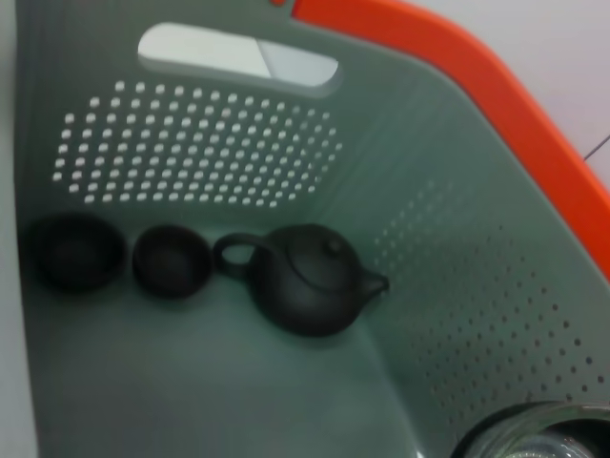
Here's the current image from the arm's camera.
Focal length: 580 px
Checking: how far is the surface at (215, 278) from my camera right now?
That's 38.0 cm.

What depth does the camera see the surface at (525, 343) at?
Around 30.7 cm.

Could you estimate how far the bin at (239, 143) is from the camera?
34.4 cm or so.

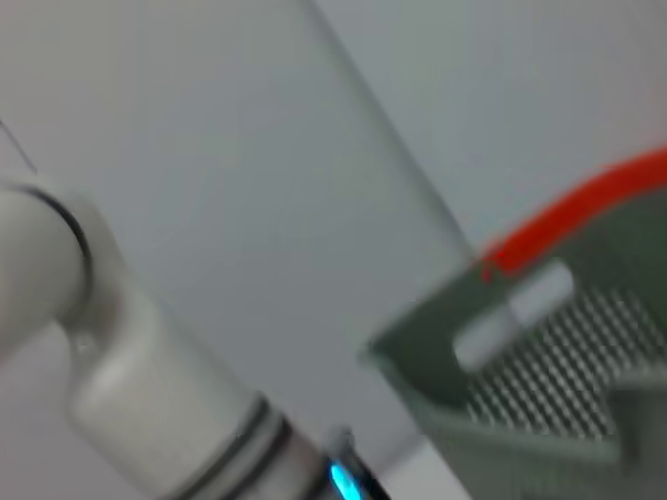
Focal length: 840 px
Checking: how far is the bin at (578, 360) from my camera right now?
That's 59.6 cm.

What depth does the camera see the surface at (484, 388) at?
Around 57.5 cm.

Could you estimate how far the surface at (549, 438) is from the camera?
35.8 cm or so.

